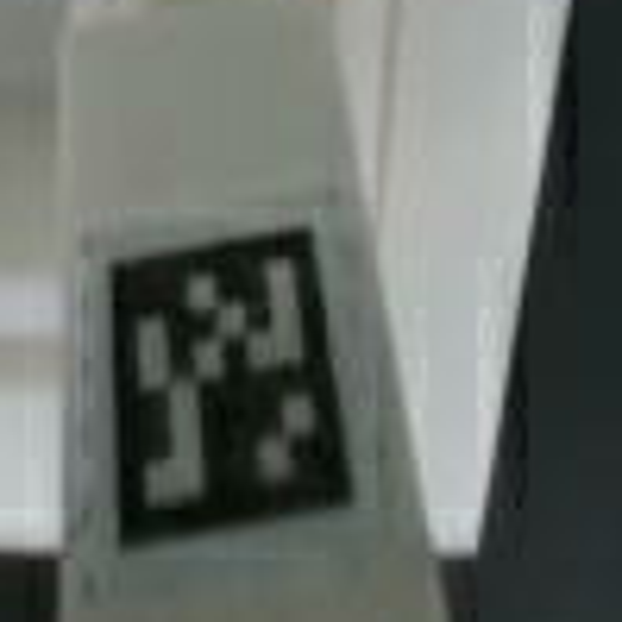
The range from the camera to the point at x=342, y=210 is 0.103 m.
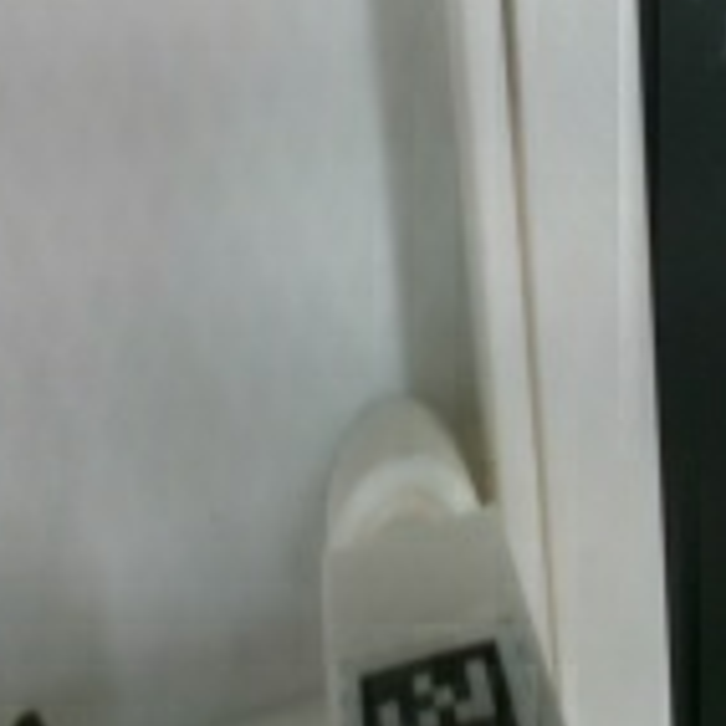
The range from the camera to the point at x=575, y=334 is 0.146 m.
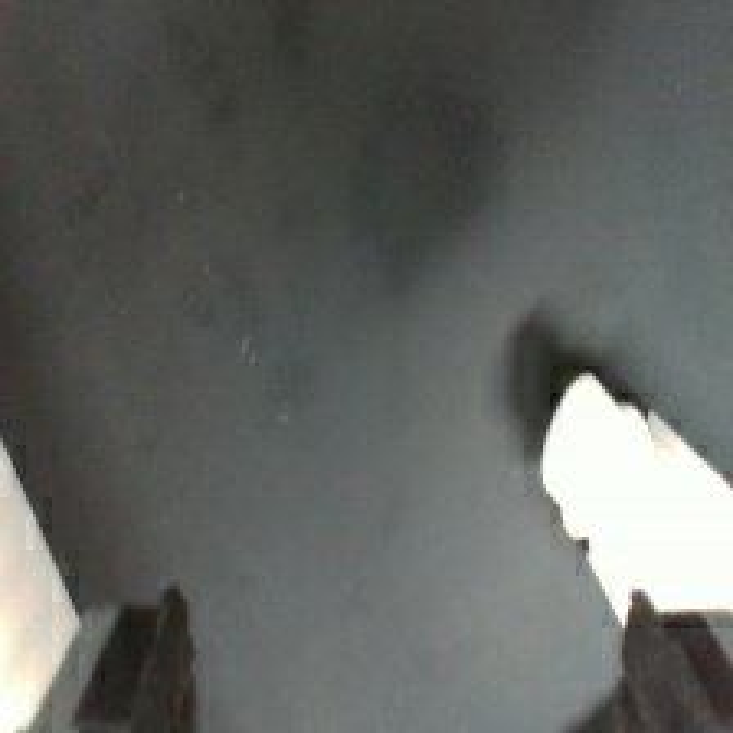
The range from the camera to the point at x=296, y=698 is 0.151 m.
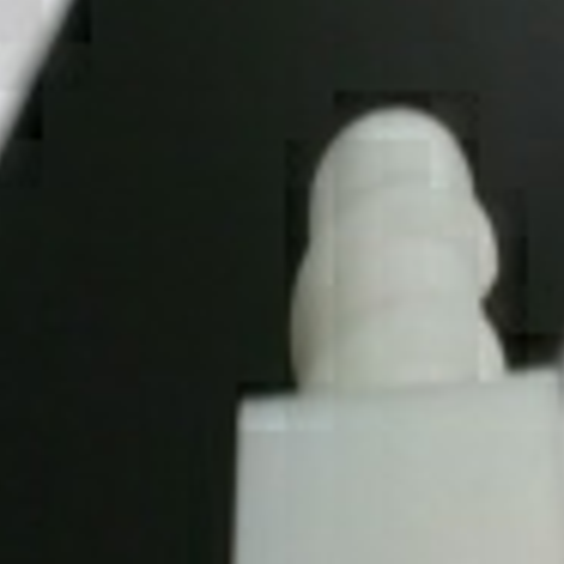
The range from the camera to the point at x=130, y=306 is 0.215 m.
